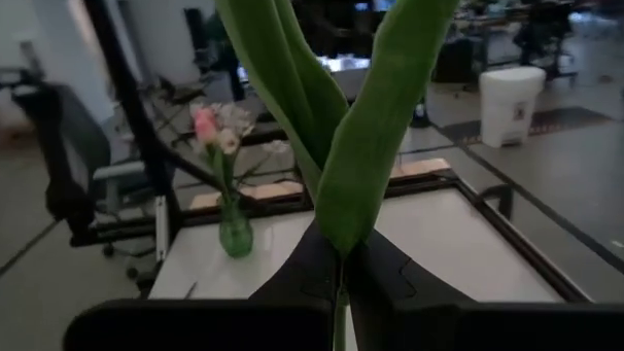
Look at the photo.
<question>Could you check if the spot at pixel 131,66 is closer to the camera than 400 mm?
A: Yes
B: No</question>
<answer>B</answer>
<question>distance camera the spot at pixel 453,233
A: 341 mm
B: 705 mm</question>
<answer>B</answer>
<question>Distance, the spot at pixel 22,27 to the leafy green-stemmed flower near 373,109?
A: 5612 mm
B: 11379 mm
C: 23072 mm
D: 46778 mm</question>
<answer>A</answer>
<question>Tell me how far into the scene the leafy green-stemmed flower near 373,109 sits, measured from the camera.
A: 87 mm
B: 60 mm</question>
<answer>A</answer>
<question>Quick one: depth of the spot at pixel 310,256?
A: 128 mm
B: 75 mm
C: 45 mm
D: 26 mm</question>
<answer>B</answer>
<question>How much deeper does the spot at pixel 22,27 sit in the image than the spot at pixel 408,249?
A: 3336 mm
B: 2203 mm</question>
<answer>A</answer>
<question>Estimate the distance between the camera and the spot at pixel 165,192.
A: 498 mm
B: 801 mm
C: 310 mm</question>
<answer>B</answer>
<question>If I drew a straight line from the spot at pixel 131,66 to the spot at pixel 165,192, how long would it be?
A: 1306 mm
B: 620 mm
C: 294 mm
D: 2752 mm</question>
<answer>C</answer>
